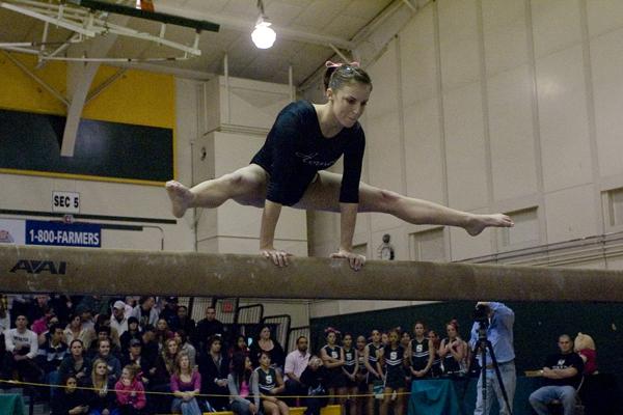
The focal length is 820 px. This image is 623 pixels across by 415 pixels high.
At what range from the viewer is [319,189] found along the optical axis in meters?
4.89

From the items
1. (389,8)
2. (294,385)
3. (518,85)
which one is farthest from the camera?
(389,8)

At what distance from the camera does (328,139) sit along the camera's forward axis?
4543 mm

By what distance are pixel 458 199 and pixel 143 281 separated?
35.0ft

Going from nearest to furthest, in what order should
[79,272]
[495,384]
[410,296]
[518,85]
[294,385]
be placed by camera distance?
1. [79,272]
2. [410,296]
3. [495,384]
4. [294,385]
5. [518,85]

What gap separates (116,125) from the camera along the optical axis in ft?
53.0

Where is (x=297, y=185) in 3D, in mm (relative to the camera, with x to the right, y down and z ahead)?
(-78, -125, 4562)

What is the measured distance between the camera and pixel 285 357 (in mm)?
12203

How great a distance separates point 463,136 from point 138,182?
6436 mm

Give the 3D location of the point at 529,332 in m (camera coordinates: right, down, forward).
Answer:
(3.44, 1.98, 12.91)

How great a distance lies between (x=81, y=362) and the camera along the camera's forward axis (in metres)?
9.22

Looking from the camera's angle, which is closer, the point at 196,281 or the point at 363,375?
the point at 196,281

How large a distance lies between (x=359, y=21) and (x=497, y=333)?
854 cm

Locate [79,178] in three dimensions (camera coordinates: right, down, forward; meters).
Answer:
(-4.42, -0.54, 15.56)

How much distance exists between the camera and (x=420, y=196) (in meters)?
14.9

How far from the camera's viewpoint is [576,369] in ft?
31.8

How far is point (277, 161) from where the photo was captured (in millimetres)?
4383

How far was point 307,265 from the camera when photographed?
14.7 ft

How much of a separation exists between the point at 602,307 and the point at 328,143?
28.5ft

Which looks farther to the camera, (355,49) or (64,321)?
(355,49)

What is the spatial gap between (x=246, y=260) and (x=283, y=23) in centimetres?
1183

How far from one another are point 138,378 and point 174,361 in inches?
21.5

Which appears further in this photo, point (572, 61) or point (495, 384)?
point (572, 61)
